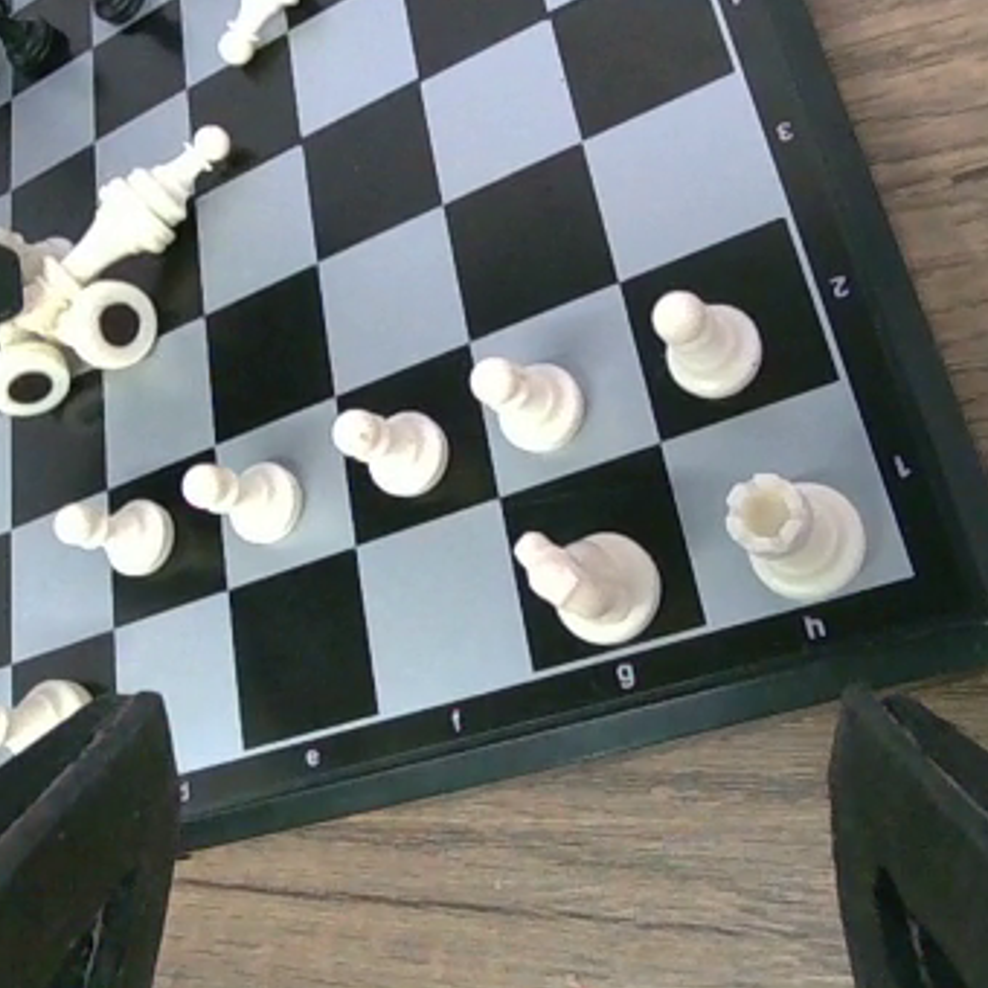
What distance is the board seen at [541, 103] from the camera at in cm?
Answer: 22.8
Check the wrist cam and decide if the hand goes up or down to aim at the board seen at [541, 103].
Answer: up
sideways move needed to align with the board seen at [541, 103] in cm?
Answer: 0.8 to the right
